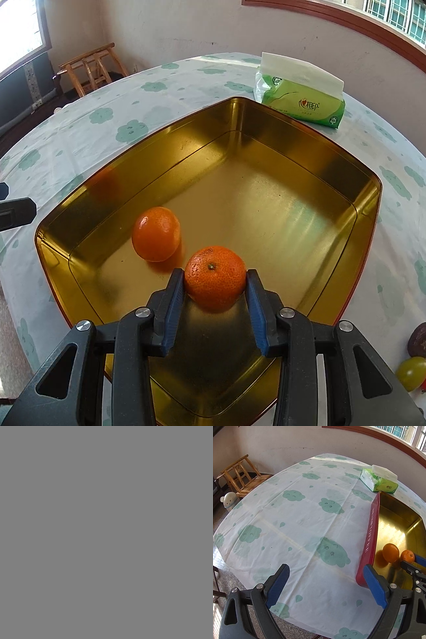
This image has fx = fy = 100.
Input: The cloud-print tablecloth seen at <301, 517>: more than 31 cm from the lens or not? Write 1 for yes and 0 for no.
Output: 0
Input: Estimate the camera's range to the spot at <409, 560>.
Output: 13.8 cm.
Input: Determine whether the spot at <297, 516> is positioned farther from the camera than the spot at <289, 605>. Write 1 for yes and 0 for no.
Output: 1
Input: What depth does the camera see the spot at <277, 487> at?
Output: 27.8 cm.
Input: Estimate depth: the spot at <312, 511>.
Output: 22.8 cm.
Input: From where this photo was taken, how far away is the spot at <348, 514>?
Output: 22.8 cm.
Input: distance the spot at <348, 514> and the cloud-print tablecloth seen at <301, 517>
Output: 10.9 cm.
